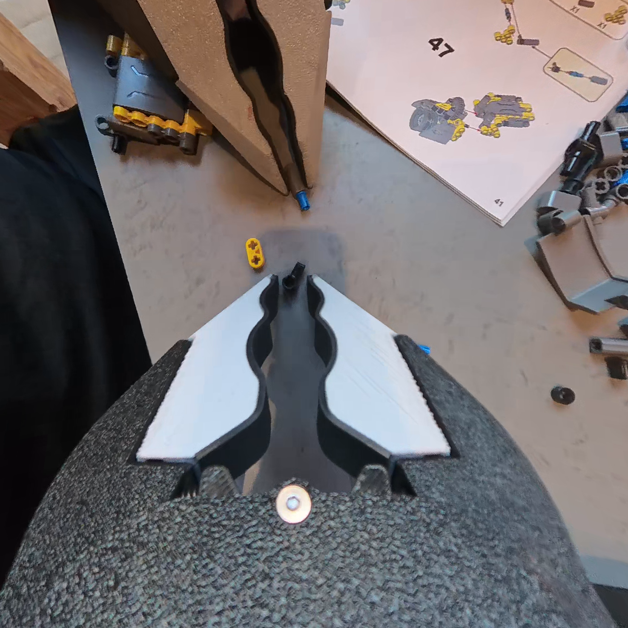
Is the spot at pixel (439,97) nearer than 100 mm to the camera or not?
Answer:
No
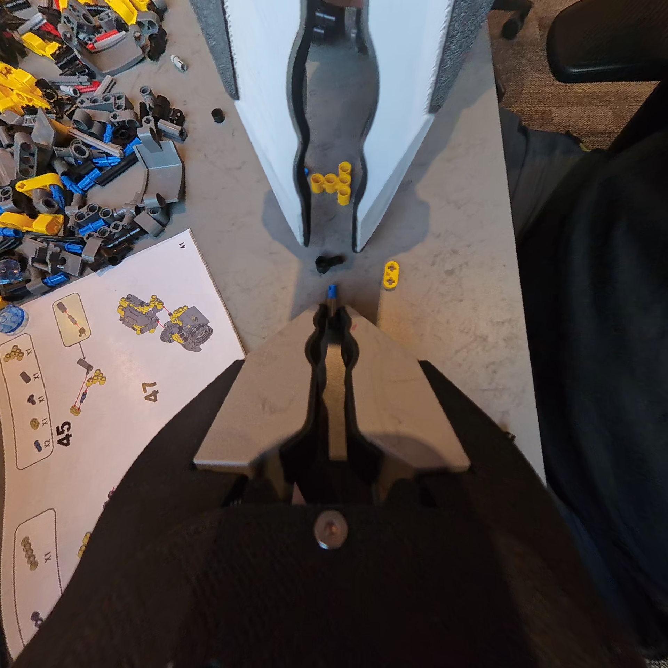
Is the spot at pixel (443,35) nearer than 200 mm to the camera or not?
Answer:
Yes
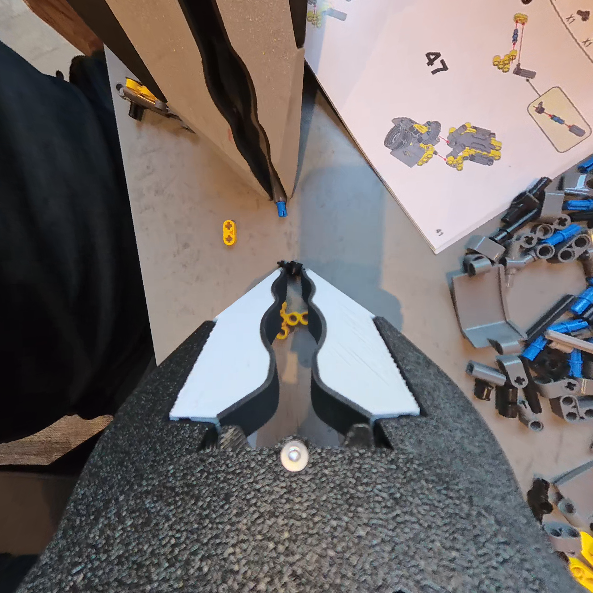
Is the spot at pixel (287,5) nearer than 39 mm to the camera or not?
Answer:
No
